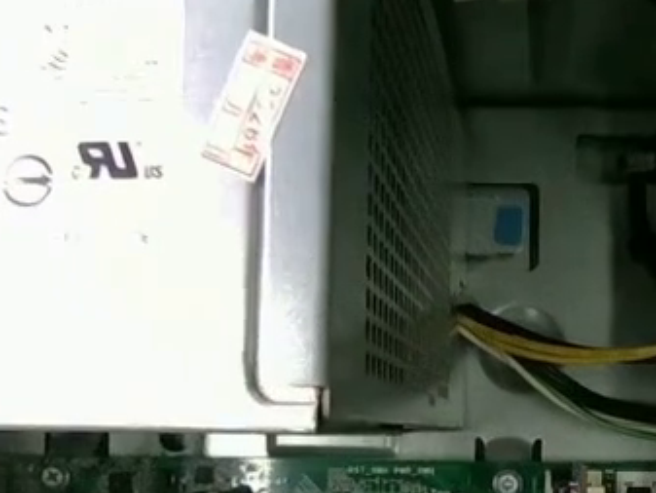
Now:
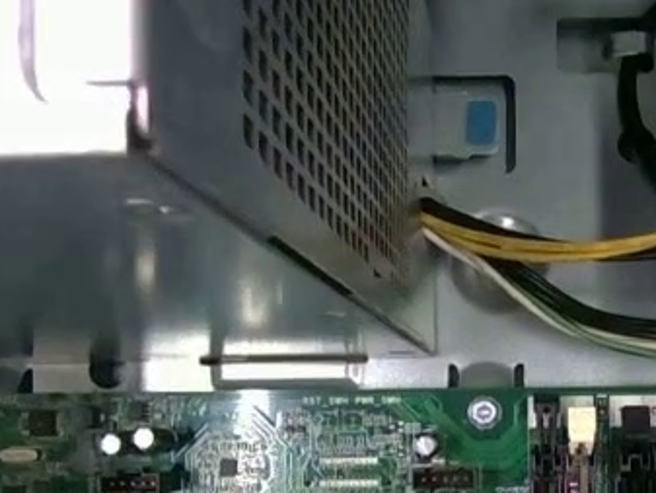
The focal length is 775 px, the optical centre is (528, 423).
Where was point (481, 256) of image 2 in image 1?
[509, 353]
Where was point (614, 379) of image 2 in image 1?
[620, 455]
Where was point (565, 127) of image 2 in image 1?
[582, 230]
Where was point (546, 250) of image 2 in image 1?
[567, 354]
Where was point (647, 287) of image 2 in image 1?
[650, 373]
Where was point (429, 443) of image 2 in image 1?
out of view
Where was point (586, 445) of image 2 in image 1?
out of view
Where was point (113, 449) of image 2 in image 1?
out of view
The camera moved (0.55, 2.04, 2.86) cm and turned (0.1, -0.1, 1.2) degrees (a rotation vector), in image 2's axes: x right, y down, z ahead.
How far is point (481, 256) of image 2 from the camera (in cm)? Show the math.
In image 1: (509, 353)
Lens distortion: small
Corrected for the turn = (509, 353) rotated by (-0.1, 0.1, -1.2) degrees = (509, 355)
Parallax in y = 355 - 256 = 99 px
Pixels from centre = 355 - 423 = -68 px
Depth = (focal length × move down - pixels from centre × move ahead) / parallax = (775 × 2.04 - (-68) × 2.86) / 99 = (1581 - (-194.48)) / 99 = 1775.48 / 99 = 17.9 cm
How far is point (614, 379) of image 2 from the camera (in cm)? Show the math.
In image 1: (620, 455)
Lens distortion: small
Corrected for the turn = (620, 455) rotated by (-0.1, 0.1, -1.2) degrees = (622, 454)
Parallax in y = 454 - 379 = 75 px
Pixels from centre = 454 - 423 = 31 px
Depth = (focal length × move down - pixels from centre × move ahead) / parallax = (775 × 2.04 - 31 × 2.86) / 75 = (1581 - 88.66) / 75 = 1492.34 / 75 = 19.9 cm
